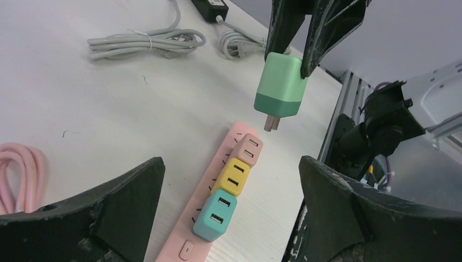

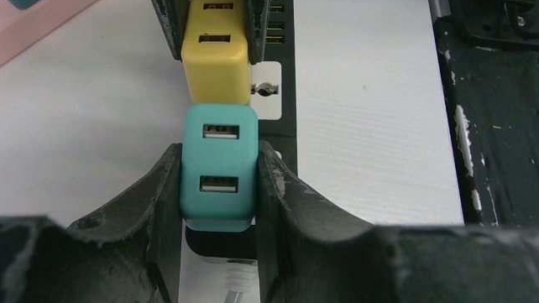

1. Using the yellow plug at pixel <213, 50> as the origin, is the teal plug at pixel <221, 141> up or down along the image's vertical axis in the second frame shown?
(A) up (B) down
(B)
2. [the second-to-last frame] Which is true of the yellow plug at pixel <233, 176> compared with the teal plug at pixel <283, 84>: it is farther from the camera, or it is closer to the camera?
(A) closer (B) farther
(B)
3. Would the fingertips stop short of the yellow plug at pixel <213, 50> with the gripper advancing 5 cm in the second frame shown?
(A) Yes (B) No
(B)
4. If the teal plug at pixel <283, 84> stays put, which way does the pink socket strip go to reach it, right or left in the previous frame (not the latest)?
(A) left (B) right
(B)
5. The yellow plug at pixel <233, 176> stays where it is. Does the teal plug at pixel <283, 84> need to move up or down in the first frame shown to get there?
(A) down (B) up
(A)
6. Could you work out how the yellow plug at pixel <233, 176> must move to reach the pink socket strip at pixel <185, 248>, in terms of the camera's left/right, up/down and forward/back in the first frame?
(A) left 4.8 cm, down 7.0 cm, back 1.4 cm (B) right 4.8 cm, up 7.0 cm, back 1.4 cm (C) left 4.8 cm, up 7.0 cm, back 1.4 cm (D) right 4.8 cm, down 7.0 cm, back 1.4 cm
(A)
